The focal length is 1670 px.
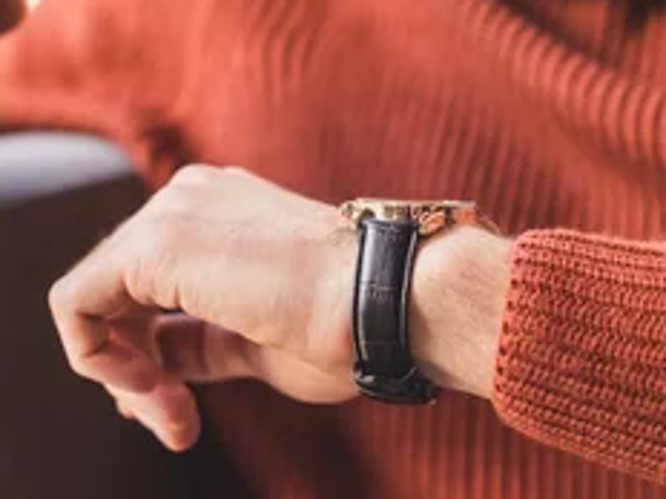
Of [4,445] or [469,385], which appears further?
[4,445]

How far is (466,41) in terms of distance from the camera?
3.49ft

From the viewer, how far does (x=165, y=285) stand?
2.61ft

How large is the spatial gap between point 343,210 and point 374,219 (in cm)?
3

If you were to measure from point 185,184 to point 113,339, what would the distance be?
0.09m

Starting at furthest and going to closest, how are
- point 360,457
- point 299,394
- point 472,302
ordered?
point 360,457 > point 299,394 > point 472,302

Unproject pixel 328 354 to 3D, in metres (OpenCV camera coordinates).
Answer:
(0.00, 0.05, 0.77)

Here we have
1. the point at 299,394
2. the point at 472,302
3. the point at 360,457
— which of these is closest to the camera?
the point at 472,302

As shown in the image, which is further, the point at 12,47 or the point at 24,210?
the point at 12,47

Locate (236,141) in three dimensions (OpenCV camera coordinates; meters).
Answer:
(-0.06, -0.07, 1.08)

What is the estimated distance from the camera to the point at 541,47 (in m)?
1.04

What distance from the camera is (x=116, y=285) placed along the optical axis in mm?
814

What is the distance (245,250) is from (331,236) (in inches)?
1.6

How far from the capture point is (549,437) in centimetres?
73

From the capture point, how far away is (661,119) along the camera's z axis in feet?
3.28

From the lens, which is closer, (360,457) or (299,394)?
(299,394)

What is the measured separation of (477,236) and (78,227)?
0.36 metres

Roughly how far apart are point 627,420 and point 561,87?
0.35 metres

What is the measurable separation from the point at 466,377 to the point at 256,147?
0.36 meters

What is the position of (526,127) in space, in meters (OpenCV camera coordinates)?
(0.12, -0.08, 1.04)

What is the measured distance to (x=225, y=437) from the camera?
1094mm

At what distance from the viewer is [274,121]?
1.07 meters

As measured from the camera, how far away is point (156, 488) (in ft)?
3.65
